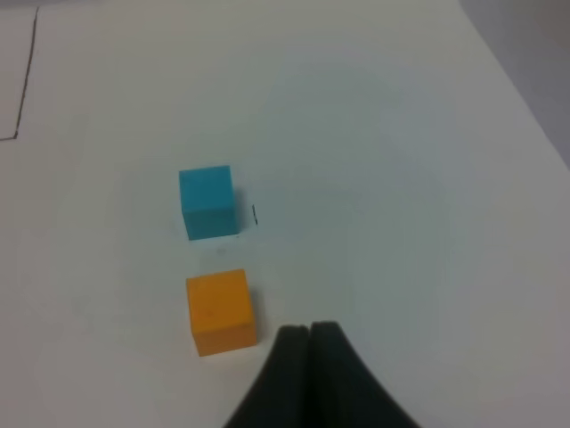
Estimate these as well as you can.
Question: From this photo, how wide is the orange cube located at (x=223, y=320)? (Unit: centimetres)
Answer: Approximately 4.0 centimetres.

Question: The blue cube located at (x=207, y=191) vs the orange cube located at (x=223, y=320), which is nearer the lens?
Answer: The orange cube is nearer.

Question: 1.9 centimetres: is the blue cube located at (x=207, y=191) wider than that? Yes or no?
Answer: yes

